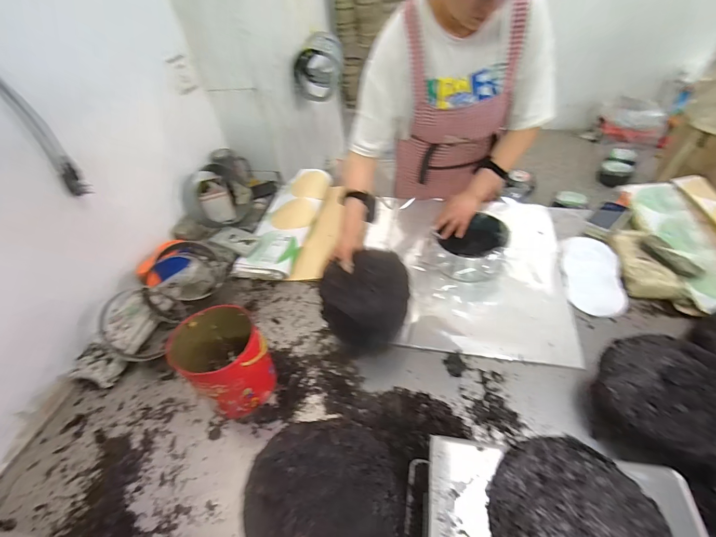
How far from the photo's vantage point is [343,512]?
0.45 m

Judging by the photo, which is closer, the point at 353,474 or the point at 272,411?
the point at 353,474

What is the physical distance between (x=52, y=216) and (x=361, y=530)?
2.918ft

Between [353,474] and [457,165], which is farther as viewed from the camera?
[457,165]

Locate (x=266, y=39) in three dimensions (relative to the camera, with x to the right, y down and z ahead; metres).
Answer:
(-0.300, -0.750, 1.129)

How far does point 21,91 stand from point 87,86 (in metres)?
0.15

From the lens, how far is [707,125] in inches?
46.58

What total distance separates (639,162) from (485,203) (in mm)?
1888

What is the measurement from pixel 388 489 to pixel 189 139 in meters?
1.11

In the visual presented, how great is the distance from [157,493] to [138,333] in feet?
1.28

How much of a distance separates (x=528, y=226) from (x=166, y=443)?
1099 mm

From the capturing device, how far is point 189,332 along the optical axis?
28.26 inches

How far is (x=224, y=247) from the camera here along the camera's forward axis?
1056mm

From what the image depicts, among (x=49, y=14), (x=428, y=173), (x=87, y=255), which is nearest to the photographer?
(x=49, y=14)

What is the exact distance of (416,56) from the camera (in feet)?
2.62

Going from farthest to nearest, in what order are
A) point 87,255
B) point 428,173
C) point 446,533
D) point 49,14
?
point 428,173
point 87,255
point 49,14
point 446,533

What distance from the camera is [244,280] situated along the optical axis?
1.03 m

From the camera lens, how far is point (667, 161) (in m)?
1.35

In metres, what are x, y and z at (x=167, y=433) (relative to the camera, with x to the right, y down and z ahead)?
(-0.403, 0.349, 0.731)

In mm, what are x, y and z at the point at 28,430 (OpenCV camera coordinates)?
(-711, 349, 745)

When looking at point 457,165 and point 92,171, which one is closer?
point 92,171

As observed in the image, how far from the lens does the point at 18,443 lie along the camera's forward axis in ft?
2.40

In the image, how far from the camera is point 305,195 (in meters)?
1.17
